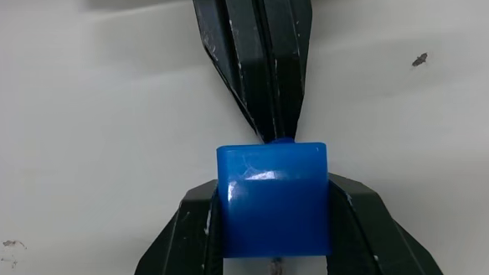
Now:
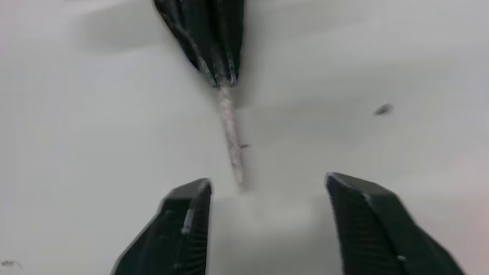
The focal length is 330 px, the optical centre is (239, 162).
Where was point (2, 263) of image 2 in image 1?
[4, 243]
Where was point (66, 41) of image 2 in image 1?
out of view
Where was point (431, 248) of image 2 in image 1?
on the gripper
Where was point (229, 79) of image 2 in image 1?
moved
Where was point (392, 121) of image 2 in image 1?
[430, 72]
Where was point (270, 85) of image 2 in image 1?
hidden
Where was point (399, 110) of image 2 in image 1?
[439, 60]
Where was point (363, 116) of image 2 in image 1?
[398, 68]
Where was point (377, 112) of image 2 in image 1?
[414, 63]
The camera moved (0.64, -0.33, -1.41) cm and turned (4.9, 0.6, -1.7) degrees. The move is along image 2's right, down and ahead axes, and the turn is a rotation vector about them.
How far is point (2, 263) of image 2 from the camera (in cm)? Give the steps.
Match in image 1: (4, 243)
Lens distortion: small
Without the rotation = (4, 243) rotated by (-4.9, -0.6, 1.7) degrees = (-10, 267)
Parallax in x = -10 − 2 = -12 px
Pixels from centre = -10 − 239 = -249 px
Depth = (focal length × move right − pixels from centre × move ahead) / parallax = (330 × 0.64 − (-249) × (-1.41)) / (-12) = (211.2 − 351.09) / (-12) = -139.89 / (-12) = 11.7 cm
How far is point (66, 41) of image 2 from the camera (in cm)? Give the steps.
Match in image 1: out of view, so can't triangulate
Depth by eye ≈ 15.3 cm
